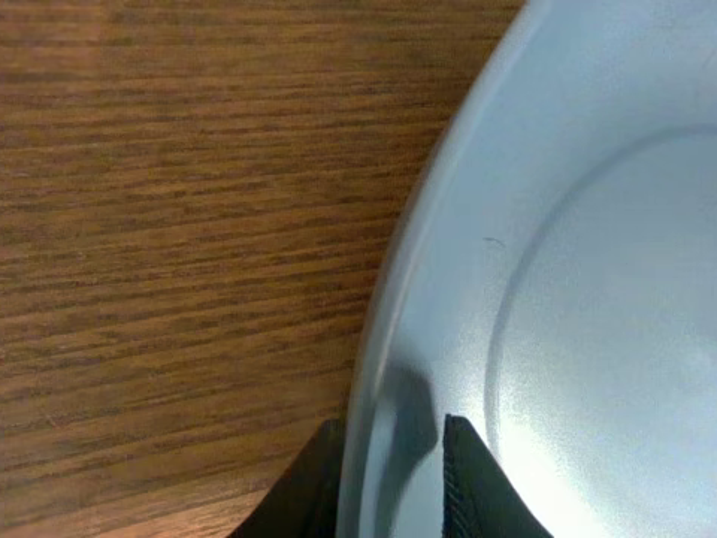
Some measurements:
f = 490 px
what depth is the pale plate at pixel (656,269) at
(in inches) The pale plate at pixel (656,269) sits about 4.1 in away.
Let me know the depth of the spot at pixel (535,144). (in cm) I'd estimate 9.1 cm.
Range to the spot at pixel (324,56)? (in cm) That's 8.9 cm.
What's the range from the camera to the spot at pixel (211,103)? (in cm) About 8.5 cm from the camera.
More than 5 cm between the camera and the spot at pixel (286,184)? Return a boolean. True
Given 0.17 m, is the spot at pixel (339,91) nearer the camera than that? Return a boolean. True
